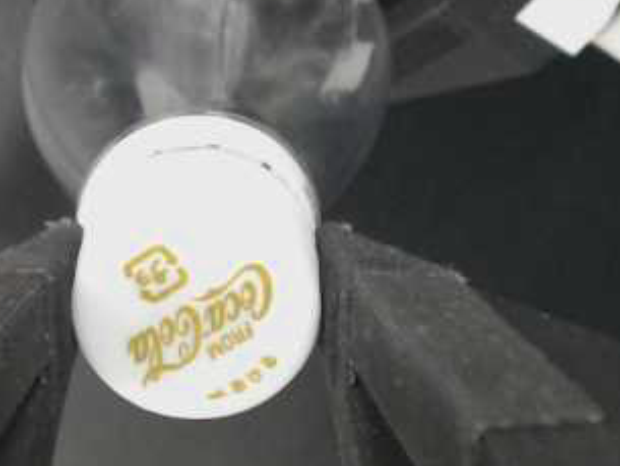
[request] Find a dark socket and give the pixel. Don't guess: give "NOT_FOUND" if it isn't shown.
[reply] NOT_FOUND
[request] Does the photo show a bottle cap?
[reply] yes
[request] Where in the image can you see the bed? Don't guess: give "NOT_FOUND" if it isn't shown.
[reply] NOT_FOUND
